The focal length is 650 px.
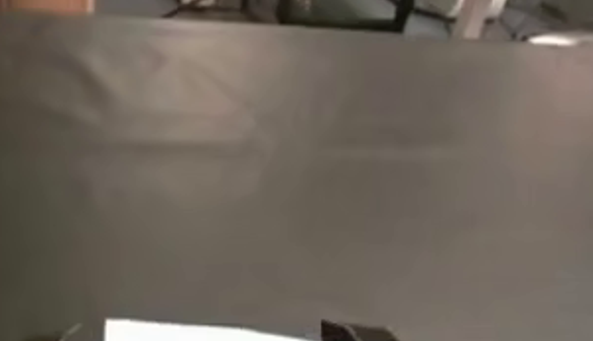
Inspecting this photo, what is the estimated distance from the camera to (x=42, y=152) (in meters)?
0.365

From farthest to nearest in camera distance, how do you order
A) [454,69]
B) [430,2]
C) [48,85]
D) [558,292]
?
[430,2] → [454,69] → [48,85] → [558,292]

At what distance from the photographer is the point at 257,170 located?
39.7 centimetres

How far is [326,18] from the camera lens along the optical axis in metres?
2.770

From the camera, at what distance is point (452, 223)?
39.8 cm

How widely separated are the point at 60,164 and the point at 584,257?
30.5 cm

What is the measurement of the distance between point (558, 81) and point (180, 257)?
404mm

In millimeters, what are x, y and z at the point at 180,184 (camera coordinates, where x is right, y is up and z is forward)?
(-68, -8, 370)

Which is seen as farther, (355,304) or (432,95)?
(432,95)

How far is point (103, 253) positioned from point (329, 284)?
4.53 inches

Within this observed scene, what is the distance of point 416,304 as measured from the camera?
336 millimetres

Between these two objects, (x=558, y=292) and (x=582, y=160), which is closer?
(x=558, y=292)

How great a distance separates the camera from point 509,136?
498 mm

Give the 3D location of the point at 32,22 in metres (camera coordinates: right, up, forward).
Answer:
(-0.211, 0.119, 0.492)

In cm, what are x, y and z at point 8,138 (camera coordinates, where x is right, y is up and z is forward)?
(-17.4, 1.9, 36.8)

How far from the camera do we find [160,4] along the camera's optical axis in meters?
2.642

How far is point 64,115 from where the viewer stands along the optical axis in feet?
1.311

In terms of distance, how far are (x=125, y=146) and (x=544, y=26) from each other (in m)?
3.204

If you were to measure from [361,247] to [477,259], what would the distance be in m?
0.065

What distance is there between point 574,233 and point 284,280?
0.626 feet

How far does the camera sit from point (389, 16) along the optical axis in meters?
2.987

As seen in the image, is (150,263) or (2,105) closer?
(150,263)

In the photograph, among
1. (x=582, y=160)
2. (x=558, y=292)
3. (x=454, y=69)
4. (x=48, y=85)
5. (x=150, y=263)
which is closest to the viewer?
(x=150, y=263)
